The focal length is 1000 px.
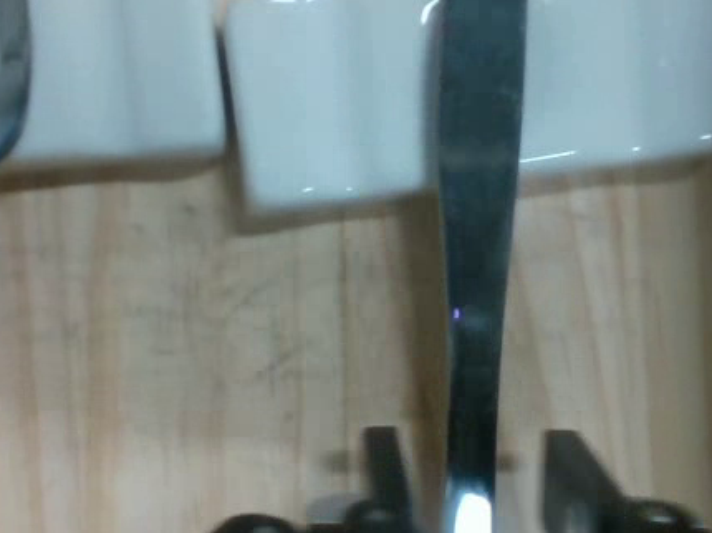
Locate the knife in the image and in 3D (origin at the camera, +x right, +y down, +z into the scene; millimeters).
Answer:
(481, 239), at (24, -5, 196)

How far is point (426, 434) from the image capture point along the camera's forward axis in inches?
8.43

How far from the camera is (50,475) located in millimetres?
209

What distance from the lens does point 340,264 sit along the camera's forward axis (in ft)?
0.695

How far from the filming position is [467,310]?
7.74 inches

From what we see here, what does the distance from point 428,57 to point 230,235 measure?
0.055 m

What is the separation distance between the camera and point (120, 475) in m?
0.210

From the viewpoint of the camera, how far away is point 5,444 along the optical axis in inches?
8.21

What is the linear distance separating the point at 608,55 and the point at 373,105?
47 millimetres

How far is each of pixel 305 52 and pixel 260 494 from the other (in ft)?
0.302

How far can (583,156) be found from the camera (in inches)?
7.94

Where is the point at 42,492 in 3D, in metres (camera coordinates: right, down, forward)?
(-0.067, 0.048, 0.209)

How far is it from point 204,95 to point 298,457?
0.078 meters

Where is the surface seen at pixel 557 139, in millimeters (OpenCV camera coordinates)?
(39, -25, 200)

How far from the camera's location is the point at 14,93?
0.191m
